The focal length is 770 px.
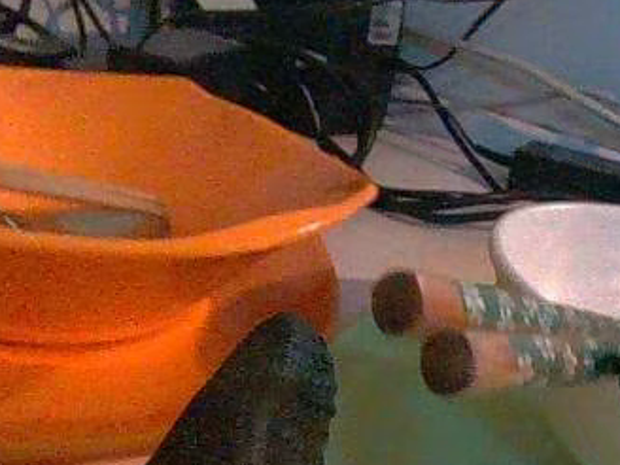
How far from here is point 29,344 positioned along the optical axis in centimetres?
23.2

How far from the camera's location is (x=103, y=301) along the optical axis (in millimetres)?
211

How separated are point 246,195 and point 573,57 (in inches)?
13.02

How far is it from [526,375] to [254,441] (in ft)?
0.10

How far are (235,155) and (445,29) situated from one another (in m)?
0.33

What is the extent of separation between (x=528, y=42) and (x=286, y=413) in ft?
1.71

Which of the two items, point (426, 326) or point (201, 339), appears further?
point (201, 339)

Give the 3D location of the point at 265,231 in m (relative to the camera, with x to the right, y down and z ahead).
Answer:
(-0.011, 0.000, 0.208)

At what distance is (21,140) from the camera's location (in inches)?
12.73

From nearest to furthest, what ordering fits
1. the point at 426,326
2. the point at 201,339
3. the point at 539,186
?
the point at 426,326, the point at 201,339, the point at 539,186

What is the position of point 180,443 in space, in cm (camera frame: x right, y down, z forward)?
(-1.3, 2.1, 7.7)

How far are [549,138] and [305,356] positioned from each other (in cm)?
49.3

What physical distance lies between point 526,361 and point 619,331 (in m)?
0.03

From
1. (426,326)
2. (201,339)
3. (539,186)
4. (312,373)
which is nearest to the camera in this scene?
(426,326)

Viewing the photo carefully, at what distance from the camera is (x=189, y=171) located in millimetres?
322

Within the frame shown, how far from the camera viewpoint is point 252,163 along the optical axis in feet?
1.02

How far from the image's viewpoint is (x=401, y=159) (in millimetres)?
551

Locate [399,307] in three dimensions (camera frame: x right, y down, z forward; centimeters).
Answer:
(0.9, 0.7, 7.2)

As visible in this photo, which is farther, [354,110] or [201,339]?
[354,110]

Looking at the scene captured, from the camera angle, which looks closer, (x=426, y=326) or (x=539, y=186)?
(x=426, y=326)

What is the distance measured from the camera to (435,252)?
0.39 meters

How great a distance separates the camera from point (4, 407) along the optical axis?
20.3 cm

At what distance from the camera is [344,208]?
0.755 feet
